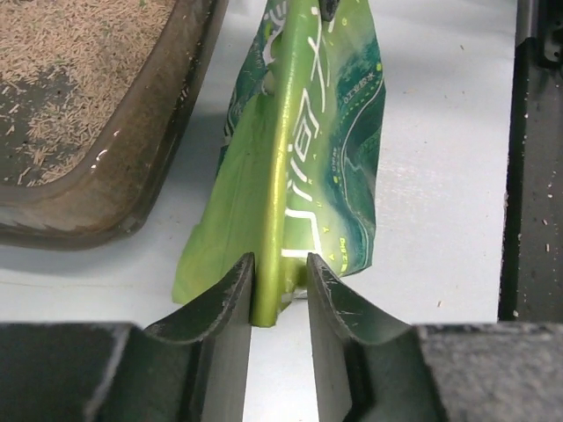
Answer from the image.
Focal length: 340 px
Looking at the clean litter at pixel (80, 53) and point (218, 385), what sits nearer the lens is point (218, 385).
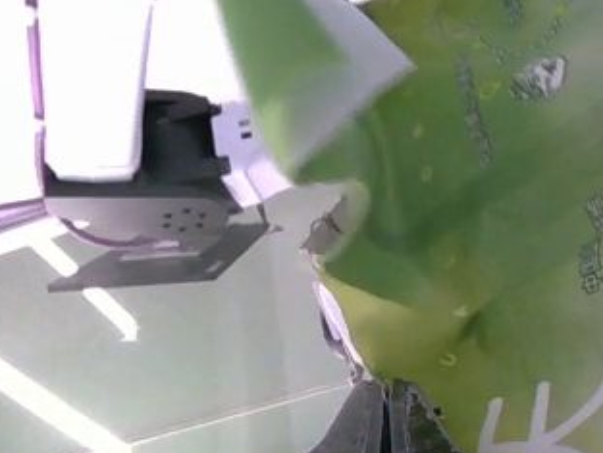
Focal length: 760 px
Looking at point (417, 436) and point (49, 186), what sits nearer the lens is point (417, 436).
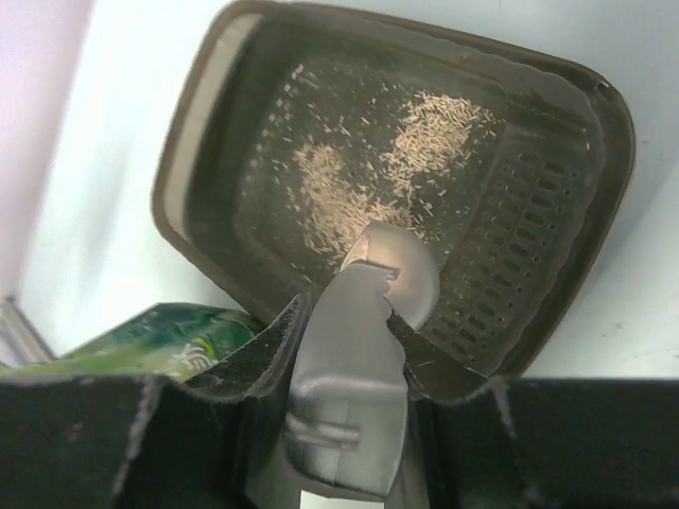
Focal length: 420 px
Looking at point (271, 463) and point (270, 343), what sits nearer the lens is point (271, 463).
